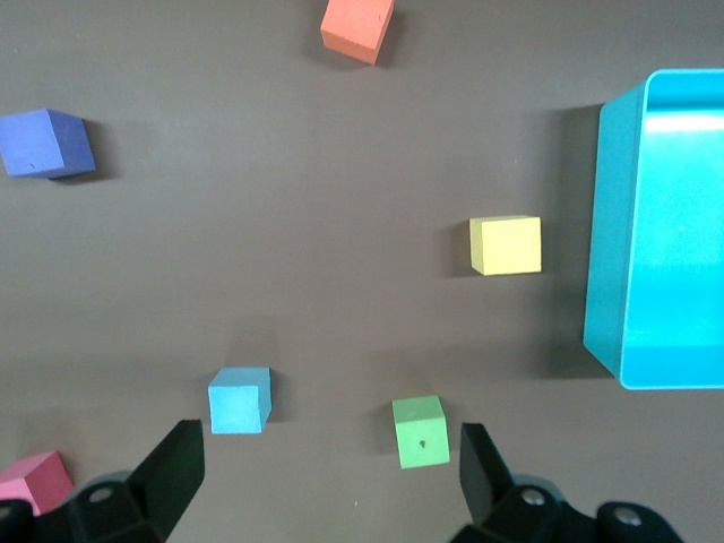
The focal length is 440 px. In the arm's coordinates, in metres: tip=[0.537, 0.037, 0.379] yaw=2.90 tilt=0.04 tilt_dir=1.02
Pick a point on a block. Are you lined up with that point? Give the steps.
Block: pixel (353, 23)
Going straight down, the gripper lands at: (356, 275)
Offset right in the picture ~ 0.003 m
Offset up in the picture ~ 0.269 m
Picture right, in the arm's axes = (cos(yaw), sin(yaw)) = (cos(2.90), sin(2.90)) = (-0.971, 0.239)
Picture up, in the arm's axes = (-sin(yaw), cos(yaw)) = (-0.239, -0.971)
Move = offset right * picture right + offset up * picture up = 0.003 * (-0.971, 0.239) + 0.269 * (-0.239, -0.971) = (-0.067, -0.260) m
Goal = tip + move = (0.537, 0.037) + (-0.067, -0.260) = (0.470, -0.223) m
Distance to move = sqrt((-0.067)**2 + (-0.260)**2) = 0.268 m
Lined up (within 0.02 m)? 0.268 >= 0.02, so no
